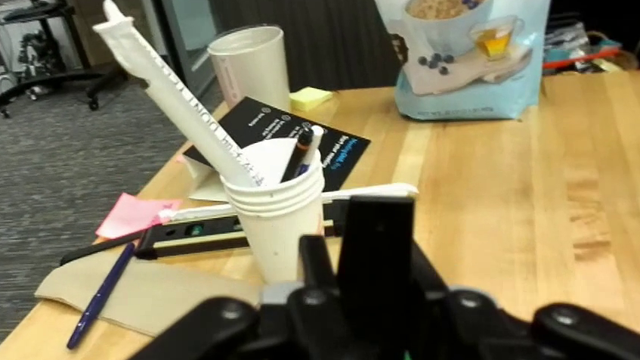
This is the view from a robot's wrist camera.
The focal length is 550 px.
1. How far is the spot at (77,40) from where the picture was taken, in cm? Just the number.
545.6
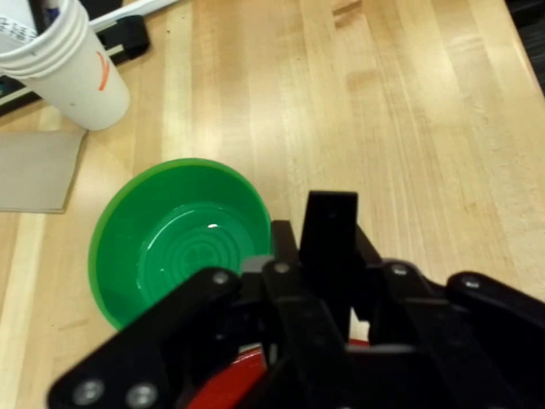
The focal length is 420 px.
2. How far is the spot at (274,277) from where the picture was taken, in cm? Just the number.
12.1
